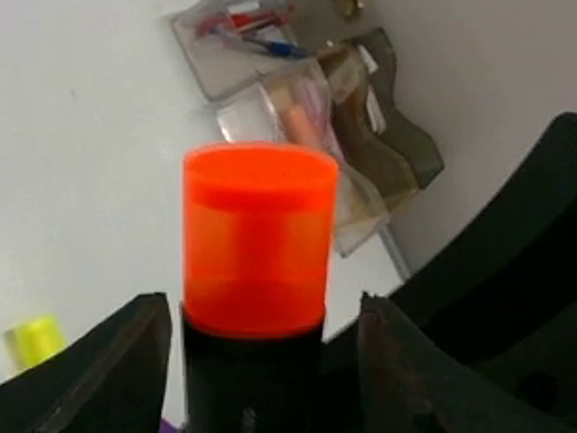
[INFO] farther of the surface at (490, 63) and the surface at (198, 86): surface at (490, 63)
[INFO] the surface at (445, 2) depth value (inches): 28.8
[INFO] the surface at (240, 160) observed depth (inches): 5.1
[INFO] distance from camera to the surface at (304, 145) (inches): 27.1
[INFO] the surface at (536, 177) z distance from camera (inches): 6.4
